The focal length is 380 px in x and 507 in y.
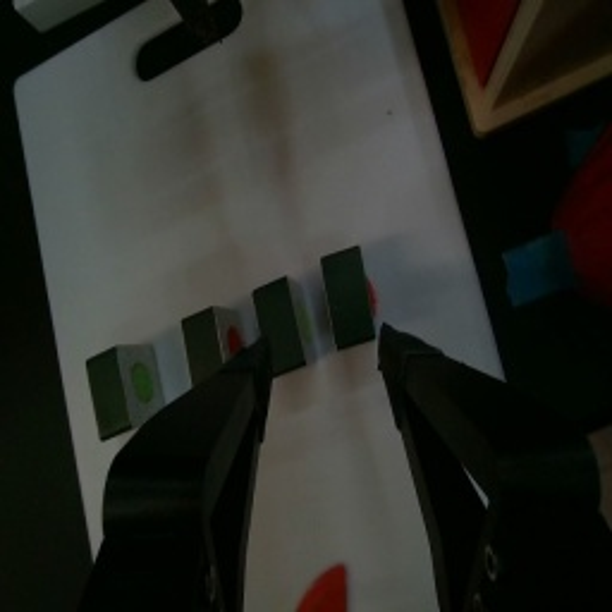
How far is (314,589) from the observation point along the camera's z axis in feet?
0.703

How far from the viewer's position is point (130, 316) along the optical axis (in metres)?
0.242

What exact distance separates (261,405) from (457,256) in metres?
0.133

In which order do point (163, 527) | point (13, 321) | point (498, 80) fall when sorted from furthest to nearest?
point (13, 321)
point (498, 80)
point (163, 527)

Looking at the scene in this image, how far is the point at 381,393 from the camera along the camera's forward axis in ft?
0.696

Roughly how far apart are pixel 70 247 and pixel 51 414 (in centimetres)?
8.6

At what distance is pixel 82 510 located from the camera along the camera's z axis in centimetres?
24.3

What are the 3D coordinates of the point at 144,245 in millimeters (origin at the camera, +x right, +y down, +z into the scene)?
(-106, -30, 242)

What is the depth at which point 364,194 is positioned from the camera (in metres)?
0.218

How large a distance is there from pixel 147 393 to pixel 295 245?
4.33 inches

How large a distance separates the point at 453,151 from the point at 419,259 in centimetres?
4.9

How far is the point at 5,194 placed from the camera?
0.859ft

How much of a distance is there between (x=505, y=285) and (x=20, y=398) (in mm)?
314

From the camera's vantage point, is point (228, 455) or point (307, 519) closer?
point (228, 455)

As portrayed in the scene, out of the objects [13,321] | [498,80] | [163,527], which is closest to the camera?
[163,527]

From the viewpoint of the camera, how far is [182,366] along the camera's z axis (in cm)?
23.4

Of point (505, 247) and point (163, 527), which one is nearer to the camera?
point (163, 527)

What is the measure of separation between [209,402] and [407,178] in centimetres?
16.1

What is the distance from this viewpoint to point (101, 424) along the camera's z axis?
0.672 ft

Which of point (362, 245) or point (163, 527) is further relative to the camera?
point (362, 245)

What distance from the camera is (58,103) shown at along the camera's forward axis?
0.845 ft

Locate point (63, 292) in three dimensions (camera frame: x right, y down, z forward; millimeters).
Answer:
(-166, -7, 252)

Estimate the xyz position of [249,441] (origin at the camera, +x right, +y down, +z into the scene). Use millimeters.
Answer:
(-19, 32, 118)
